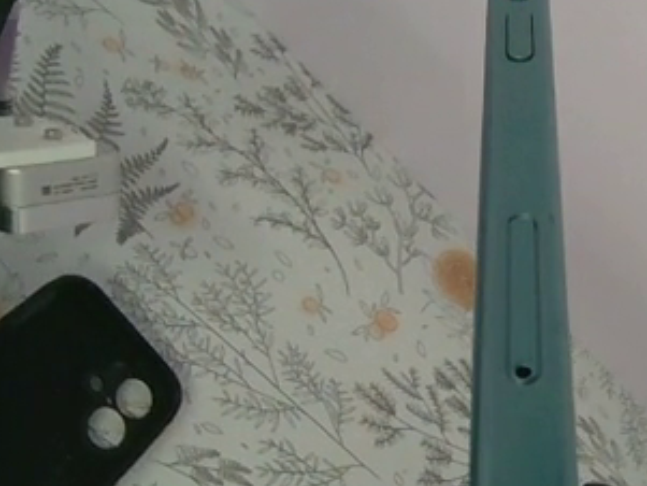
Is it point 525,244 or point 162,69 that's closer to the camera? Tell me briefly. The closer one is point 525,244.
Distance, point 162,69 to point 9,465? No need to be exact. Tell me briefly. Best guess: 23 cm.
Estimate the camera's range to point 362,431. No need to be exact. Tell me briefly. It's about 46 cm away.
